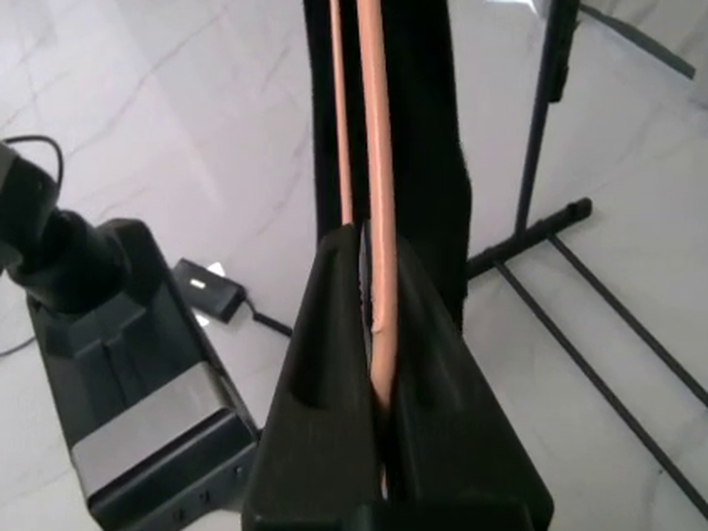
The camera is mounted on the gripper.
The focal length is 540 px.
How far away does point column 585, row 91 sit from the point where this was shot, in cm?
approx. 154.8 cm
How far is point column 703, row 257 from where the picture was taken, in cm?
approx. 124.3 cm
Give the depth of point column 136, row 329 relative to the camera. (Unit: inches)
approx. 19.4 in
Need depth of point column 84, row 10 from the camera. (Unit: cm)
approx. 222.0 cm
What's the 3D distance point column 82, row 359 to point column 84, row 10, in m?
approx. 2.291 m
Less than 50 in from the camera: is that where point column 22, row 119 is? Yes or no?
no
